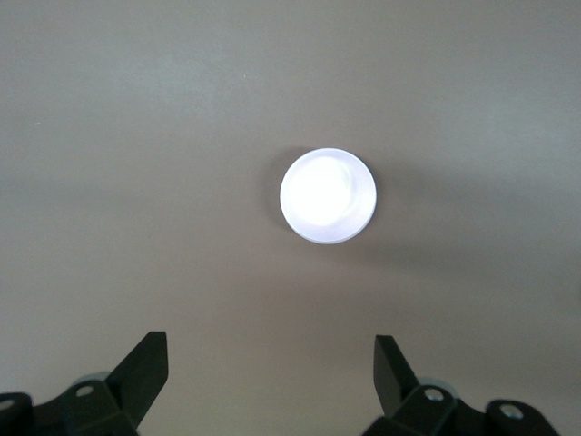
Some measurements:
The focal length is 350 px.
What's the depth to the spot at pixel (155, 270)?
51.0 cm
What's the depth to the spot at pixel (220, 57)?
43.6 cm
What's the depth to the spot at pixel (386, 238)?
48.8 cm
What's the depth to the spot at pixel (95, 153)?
47.0 cm
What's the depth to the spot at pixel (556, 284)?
49.5 cm
